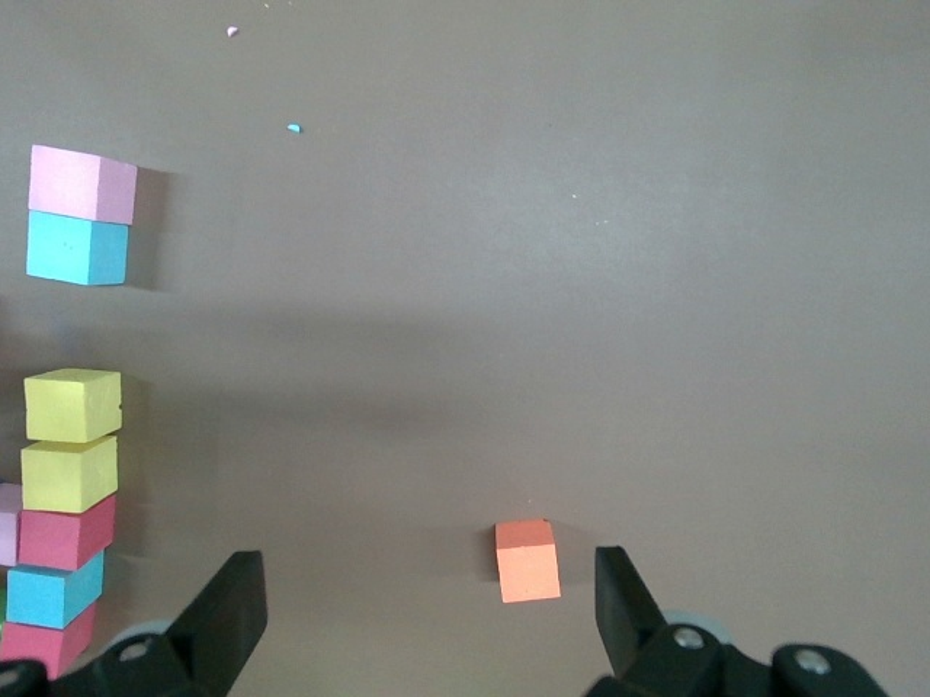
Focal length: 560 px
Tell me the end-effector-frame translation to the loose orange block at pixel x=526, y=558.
It's 0.073 metres right, 0.195 metres down and 0.381 metres forward.
